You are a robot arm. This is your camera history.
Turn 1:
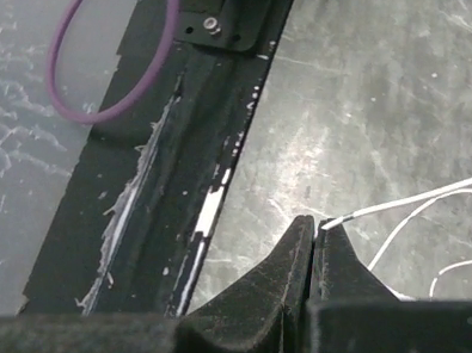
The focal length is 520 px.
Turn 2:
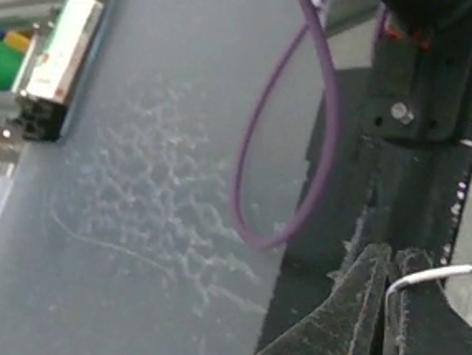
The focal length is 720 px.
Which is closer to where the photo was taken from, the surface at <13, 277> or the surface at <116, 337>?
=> The surface at <116, 337>, I think.
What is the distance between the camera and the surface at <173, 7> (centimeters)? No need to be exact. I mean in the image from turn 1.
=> About 37 centimeters.
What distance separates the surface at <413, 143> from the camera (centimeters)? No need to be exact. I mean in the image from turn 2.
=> Around 42 centimeters.
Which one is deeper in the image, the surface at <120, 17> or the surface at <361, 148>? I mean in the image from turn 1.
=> The surface at <120, 17> is more distant.
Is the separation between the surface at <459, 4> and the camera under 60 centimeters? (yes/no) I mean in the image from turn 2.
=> yes
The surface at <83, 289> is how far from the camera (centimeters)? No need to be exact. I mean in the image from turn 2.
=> The surface at <83, 289> sits about 62 centimeters away.
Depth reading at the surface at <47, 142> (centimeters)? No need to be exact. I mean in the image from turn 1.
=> Maybe 43 centimeters.
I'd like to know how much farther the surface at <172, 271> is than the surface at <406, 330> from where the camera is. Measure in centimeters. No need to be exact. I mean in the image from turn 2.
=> Depth difference is 45 centimeters.
